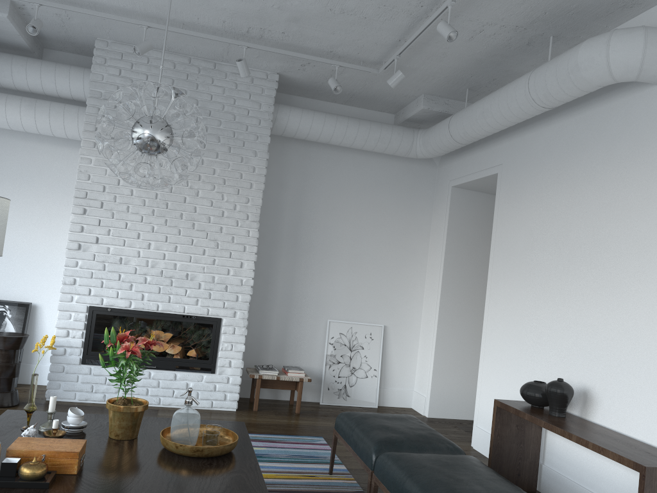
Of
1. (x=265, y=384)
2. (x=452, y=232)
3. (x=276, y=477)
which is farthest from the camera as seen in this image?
(x=452, y=232)

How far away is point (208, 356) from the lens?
17.2ft

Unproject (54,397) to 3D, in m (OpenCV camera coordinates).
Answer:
(-1.39, 0.76, 2.88)

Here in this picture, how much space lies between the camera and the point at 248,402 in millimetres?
5706

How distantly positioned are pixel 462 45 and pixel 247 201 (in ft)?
7.64

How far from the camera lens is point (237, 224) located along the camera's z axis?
17.5ft

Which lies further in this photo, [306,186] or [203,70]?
[306,186]

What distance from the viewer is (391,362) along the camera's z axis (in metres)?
6.27

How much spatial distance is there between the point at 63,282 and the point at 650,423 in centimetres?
453

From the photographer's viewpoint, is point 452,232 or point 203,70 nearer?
point 203,70

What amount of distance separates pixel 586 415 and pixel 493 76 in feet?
9.45

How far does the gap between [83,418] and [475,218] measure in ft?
14.6

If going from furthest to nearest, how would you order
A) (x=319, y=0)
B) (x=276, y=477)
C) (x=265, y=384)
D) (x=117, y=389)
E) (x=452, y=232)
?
(x=452, y=232)
(x=265, y=384)
(x=117, y=389)
(x=319, y=0)
(x=276, y=477)

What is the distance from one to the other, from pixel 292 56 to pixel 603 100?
8.01ft

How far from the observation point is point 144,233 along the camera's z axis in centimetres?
513

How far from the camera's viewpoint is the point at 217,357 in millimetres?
5264

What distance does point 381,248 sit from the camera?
6.28 m

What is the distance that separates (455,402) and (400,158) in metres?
2.72

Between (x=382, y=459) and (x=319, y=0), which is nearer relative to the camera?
(x=382, y=459)

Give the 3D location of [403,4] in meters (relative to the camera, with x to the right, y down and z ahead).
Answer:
(0.51, -1.64, 3.86)

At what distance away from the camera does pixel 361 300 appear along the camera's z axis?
6211 mm

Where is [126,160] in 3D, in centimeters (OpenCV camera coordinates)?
(-108, -46, 304)

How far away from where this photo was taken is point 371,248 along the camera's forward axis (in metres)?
6.26
